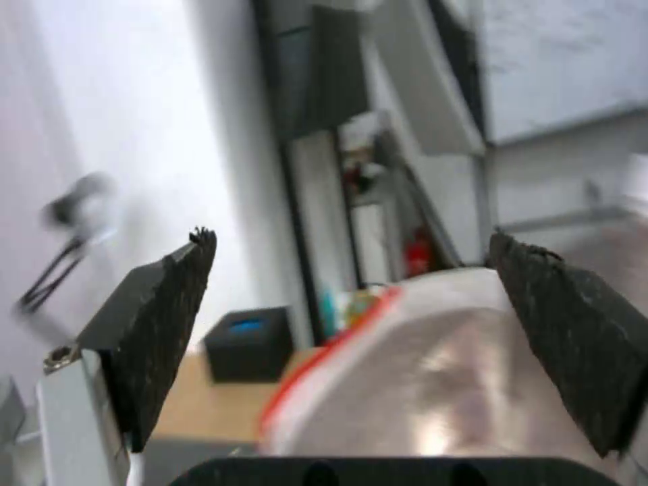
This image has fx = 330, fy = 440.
How wide does the small black box measure (cm)?
20.9
Please report the distance between the lens and the small black box. (in cm)
75.8
